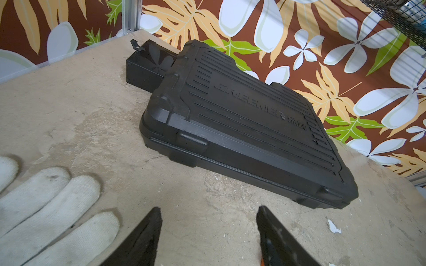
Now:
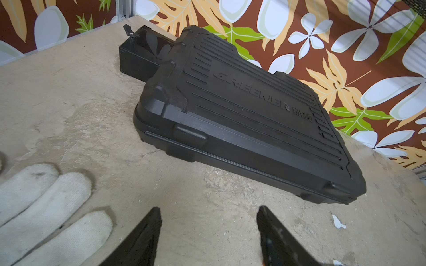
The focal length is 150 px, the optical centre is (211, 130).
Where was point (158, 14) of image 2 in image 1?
[161, 28]
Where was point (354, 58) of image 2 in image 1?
[345, 71]
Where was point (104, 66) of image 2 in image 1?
[111, 77]
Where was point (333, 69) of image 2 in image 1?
[326, 80]
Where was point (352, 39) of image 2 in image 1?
[342, 53]
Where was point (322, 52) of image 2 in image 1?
[316, 65]
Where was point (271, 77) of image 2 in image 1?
[267, 88]
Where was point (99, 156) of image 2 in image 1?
[107, 160]
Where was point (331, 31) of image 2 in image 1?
[323, 46]
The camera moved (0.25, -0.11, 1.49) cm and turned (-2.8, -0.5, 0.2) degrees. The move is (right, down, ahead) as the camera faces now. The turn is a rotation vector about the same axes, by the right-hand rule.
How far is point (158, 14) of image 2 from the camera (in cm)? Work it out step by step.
Same point in image 1: (161, 28)
Lens distortion: small, but non-square pixels can throw off triangulation
Depth by eye ≈ 44.3 cm
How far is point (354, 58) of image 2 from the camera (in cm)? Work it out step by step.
Same point in image 1: (345, 71)
Lens distortion: small, but non-square pixels can throw off triangulation
Depth by eye ≈ 41.6 cm
